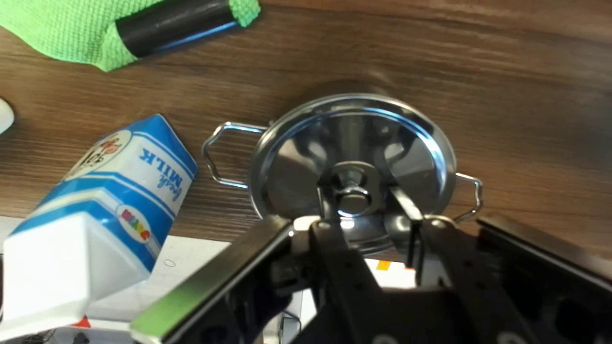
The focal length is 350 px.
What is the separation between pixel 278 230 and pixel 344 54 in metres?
0.102

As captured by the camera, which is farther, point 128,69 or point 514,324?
point 128,69

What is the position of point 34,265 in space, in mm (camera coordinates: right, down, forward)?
(-95, 32, 122)

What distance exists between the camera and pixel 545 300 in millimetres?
99

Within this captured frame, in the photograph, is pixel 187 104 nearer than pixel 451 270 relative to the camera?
No

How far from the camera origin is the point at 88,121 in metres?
0.201

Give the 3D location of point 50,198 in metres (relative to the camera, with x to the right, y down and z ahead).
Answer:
(-0.107, 0.010, 0.147)

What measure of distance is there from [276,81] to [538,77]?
0.439 feet

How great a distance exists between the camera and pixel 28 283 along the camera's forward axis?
0.393 feet

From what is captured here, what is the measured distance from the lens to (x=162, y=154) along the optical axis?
17.4cm

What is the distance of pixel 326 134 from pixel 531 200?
0.156m

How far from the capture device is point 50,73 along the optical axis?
0.608ft

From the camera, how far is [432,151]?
167mm

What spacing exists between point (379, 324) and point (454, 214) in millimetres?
186

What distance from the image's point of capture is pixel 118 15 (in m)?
0.161

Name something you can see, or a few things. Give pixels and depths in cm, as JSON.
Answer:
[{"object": "blue-white milk carton", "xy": [129, 191], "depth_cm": 14.8}]

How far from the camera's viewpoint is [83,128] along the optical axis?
8.04 inches

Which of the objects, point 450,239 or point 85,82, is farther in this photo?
point 85,82
